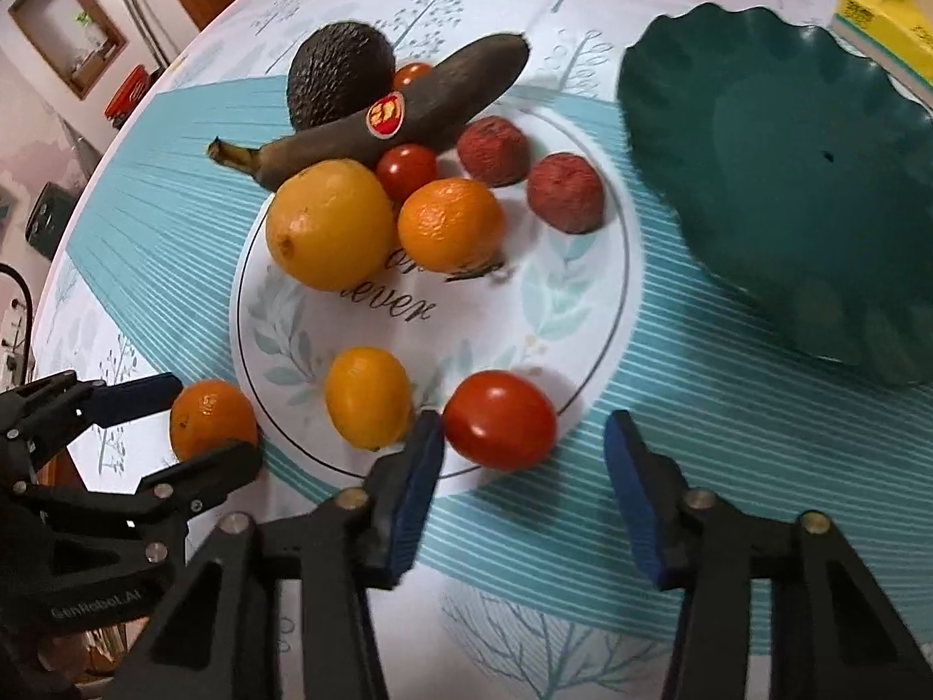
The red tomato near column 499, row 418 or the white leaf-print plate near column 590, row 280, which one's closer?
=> the red tomato
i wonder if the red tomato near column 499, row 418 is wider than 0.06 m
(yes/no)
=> no
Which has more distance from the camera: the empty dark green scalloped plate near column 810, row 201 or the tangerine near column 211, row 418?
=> the empty dark green scalloped plate
